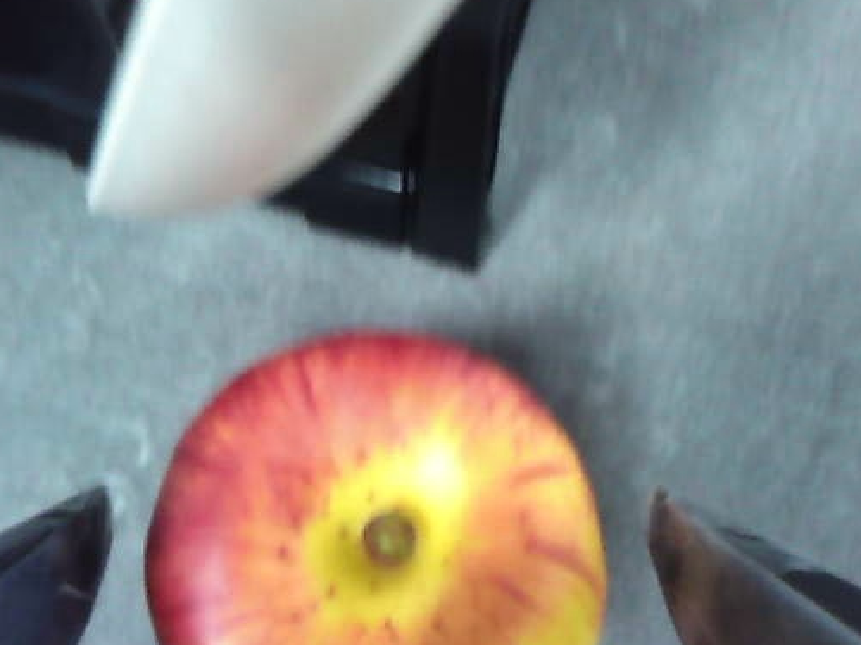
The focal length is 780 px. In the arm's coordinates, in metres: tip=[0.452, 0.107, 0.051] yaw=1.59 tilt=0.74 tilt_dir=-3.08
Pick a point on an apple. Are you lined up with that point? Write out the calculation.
Apple: pixel (377, 551)
Spot straight below the gripper: (384, 508)
Offset right in the image ≈ 0.000 m
Offset up in the image ≈ -0.011 m
Image right, in the arm's axes = (cos(yaw), sin(yaw)) = (cos(1.59), sin(1.59)) = (-0.019, 1.000)
Image up, in the arm's axes = (-sin(yaw), cos(yaw)) = (-1.000, -0.019)
Move = offset right * image right + offset up * image up = 0.000 * (-0.019, 1.000) + (-0.011) * (-1.000, -0.019) = (0.011, 0.000) m
Target = tip + move = (0.452, 0.107) + (0.011, 0.000) = (0.463, 0.107) m
Distance to move = sqrt(0.011^2 + 0.000^2) = 0.011 m
Lined up (within 0.02 m)? 0.011 < 0.02, so yes
